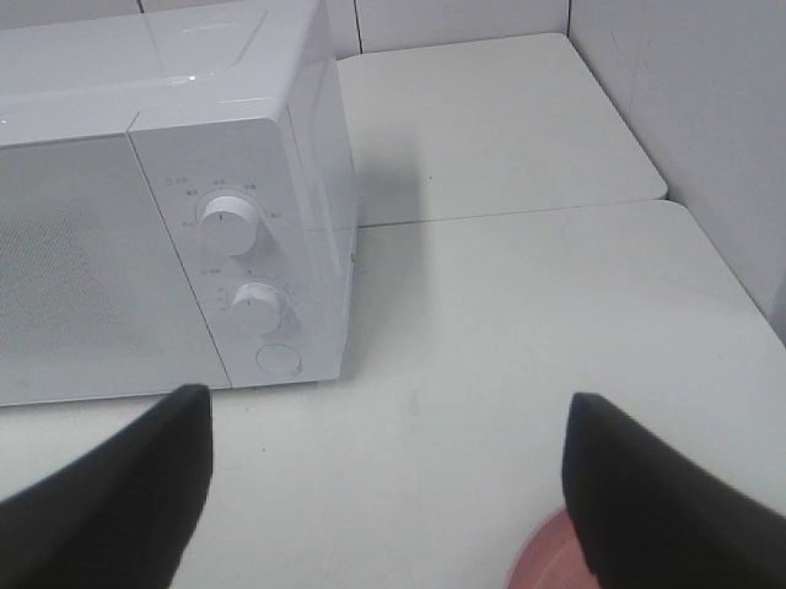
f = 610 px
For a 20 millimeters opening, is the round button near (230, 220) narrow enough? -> No.
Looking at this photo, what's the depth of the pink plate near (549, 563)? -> 389 millimeters.
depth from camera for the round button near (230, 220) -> 386 millimeters.
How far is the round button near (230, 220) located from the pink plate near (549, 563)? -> 294 millimeters.
